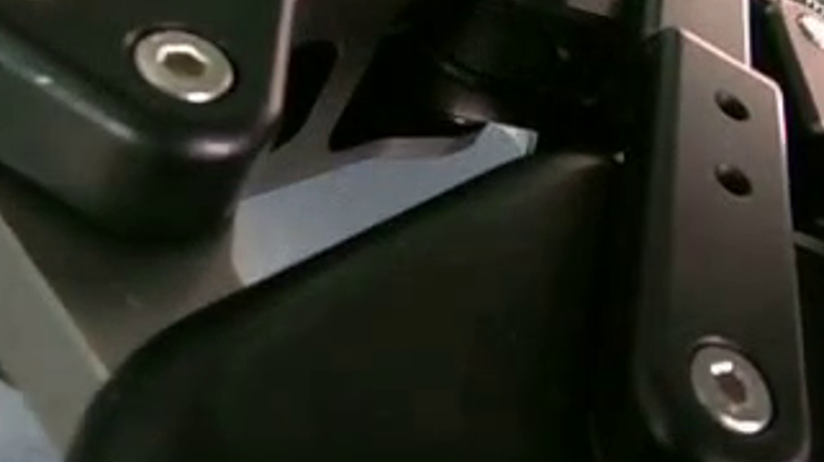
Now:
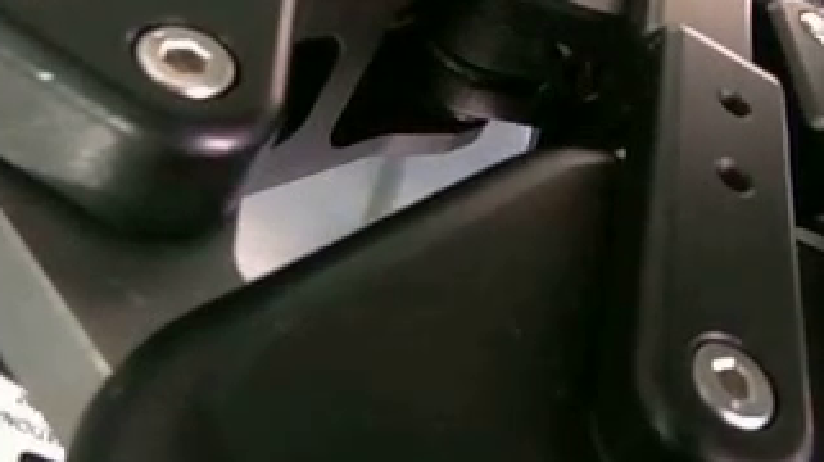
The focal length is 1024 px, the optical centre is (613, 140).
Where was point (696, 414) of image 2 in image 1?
on the gripper
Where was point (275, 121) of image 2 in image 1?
on the gripper
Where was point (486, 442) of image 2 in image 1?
on the gripper
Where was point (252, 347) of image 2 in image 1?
on the gripper
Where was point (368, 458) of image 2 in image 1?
on the gripper
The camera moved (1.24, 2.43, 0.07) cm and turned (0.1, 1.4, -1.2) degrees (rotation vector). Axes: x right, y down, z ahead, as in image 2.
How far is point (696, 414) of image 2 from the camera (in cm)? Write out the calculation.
Match in image 1: it moves with the camera, so can't triangulate
Estimated depth ≈ 6.8 cm
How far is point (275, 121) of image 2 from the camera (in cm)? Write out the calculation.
Match in image 1: it moves with the camera, so can't triangulate
Estimated depth ≈ 7.8 cm
